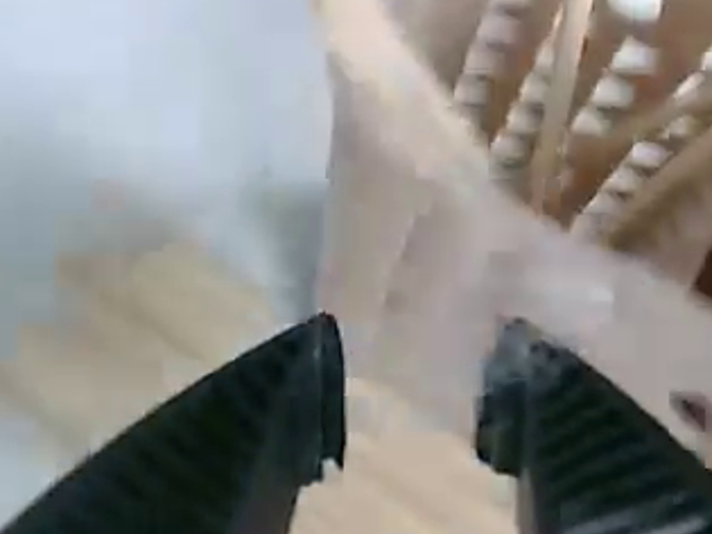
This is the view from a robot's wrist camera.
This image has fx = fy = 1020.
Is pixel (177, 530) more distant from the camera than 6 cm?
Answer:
Yes
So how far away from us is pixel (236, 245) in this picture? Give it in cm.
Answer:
I'd estimate 31.4 cm.
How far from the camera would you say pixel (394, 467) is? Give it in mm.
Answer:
The depth is 294 mm.
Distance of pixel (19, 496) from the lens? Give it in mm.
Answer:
286 mm or so.
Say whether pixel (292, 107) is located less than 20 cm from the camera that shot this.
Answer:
No
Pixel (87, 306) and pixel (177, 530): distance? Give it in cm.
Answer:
My estimate is 21.6 cm.
